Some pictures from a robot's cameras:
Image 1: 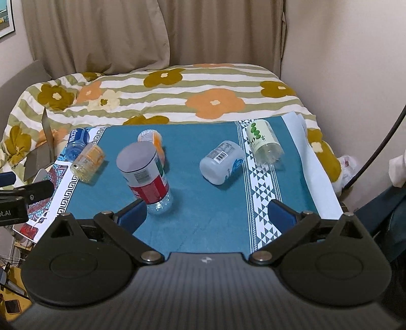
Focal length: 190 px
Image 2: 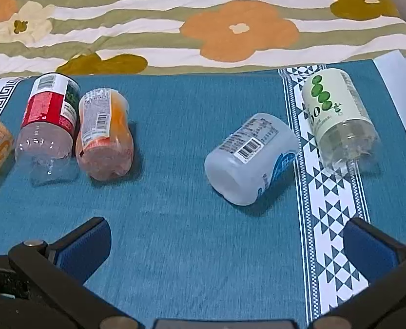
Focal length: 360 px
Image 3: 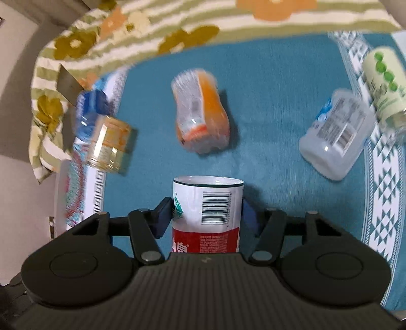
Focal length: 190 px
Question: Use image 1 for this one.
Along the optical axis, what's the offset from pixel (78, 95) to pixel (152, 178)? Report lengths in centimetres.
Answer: -85.6

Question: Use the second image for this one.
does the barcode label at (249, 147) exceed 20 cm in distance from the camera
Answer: yes

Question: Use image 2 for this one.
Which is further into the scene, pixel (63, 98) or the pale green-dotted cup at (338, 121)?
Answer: pixel (63, 98)

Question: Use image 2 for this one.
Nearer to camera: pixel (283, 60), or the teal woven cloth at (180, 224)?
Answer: teal woven cloth at (180, 224)

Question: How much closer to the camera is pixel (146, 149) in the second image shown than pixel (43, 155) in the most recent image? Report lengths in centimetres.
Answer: 40.5

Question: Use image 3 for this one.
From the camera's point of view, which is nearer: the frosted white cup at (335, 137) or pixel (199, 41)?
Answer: frosted white cup at (335, 137)

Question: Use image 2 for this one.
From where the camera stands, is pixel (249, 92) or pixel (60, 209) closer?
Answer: pixel (60, 209)

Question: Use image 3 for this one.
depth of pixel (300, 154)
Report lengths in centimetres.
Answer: 19.3

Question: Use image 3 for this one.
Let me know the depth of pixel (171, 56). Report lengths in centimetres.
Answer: 30.4

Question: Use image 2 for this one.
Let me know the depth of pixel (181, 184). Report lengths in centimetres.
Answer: 36.3

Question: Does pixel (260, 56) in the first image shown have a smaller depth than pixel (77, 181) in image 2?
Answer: no

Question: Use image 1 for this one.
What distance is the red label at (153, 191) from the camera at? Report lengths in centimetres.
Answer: 28.3

